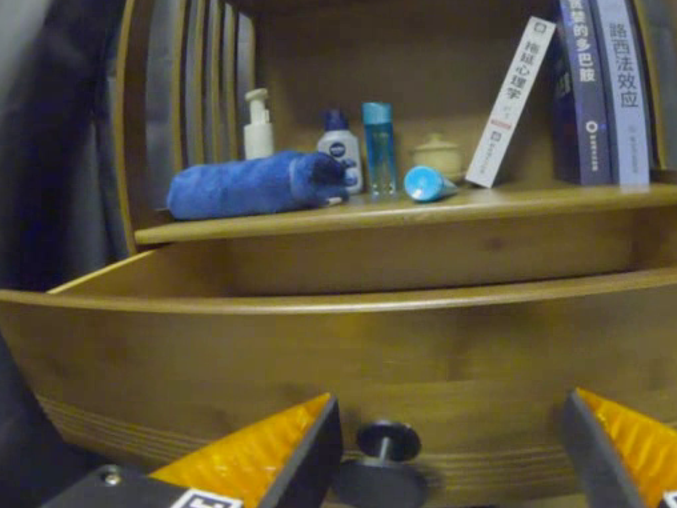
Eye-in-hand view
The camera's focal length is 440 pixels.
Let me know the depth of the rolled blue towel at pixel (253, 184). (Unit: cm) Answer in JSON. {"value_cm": 40.8}
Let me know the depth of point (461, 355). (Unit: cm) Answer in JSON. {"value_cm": 15.6}
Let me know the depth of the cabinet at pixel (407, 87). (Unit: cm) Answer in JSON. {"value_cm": 62.7}
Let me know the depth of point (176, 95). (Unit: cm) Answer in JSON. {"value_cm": 45.9}
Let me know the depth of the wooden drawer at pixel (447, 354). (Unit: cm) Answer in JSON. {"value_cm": 15.8}
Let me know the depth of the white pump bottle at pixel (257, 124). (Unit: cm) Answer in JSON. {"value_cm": 59.0}
